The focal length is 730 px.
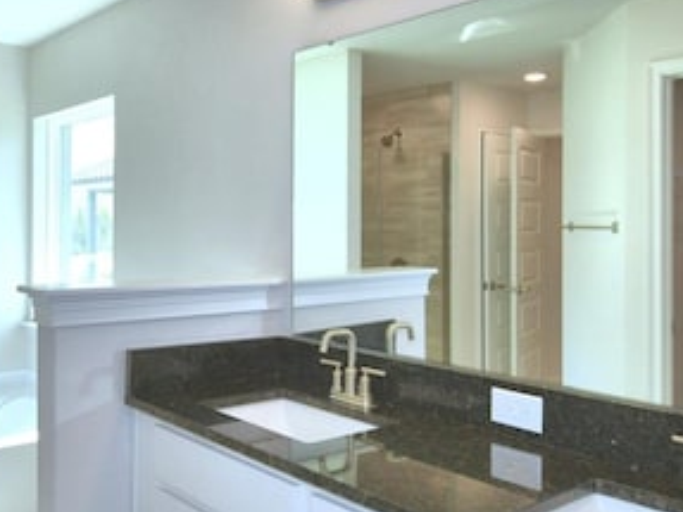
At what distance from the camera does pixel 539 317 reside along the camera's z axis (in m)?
1.88

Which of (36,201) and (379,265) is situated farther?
(36,201)

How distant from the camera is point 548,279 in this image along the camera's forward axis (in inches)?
73.7

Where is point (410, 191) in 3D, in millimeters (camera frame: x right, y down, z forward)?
(189, -192, 2183)

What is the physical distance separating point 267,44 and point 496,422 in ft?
4.70

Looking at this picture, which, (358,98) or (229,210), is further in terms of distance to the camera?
(229,210)

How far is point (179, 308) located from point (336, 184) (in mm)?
633

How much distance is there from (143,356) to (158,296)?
0.18 m

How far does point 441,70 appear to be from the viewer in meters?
2.05

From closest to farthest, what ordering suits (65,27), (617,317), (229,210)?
(617,317), (229,210), (65,27)

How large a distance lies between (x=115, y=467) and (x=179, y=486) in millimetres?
277

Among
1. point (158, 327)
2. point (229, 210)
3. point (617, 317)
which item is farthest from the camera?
point (229, 210)

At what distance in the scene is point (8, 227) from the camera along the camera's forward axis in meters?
4.09

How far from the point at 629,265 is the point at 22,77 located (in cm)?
360

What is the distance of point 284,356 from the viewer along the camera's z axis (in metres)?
2.46

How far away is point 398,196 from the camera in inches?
87.1

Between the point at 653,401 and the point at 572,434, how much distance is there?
193 millimetres

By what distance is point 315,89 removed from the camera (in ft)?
7.69

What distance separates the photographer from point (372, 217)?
2.28 meters

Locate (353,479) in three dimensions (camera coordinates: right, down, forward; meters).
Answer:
(0.01, 0.46, 1.53)

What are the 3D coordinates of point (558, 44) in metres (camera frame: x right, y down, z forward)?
(0.50, -0.51, 1.82)

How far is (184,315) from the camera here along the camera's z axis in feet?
7.32
